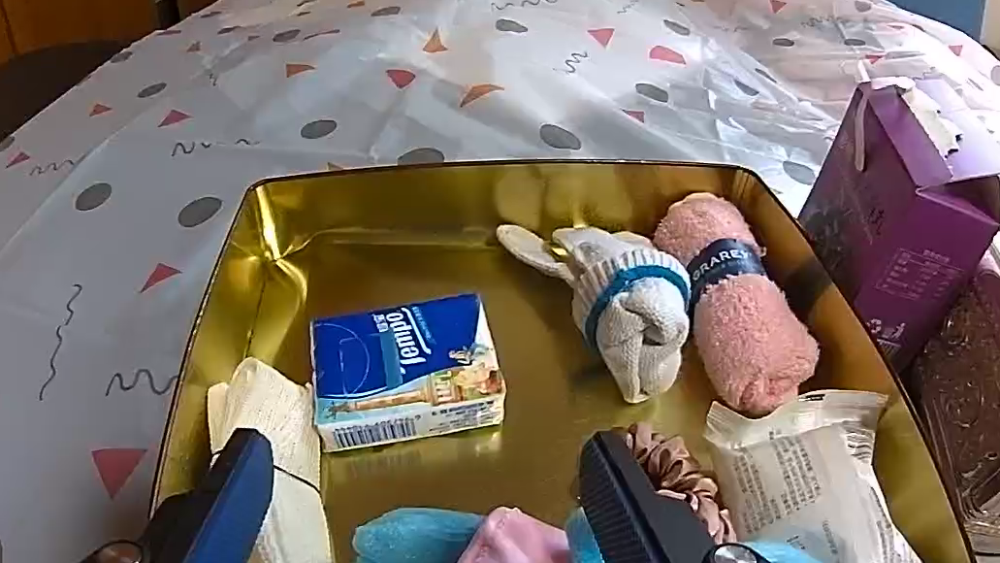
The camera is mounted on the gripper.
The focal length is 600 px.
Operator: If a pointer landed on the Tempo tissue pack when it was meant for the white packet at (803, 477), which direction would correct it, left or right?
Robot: right
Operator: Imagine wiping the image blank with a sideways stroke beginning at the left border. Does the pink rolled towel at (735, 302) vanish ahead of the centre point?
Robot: no
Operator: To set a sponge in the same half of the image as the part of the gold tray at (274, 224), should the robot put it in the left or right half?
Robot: left
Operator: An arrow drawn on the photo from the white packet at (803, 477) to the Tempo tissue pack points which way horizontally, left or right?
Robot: left
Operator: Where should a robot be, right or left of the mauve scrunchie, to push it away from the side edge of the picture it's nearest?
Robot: right
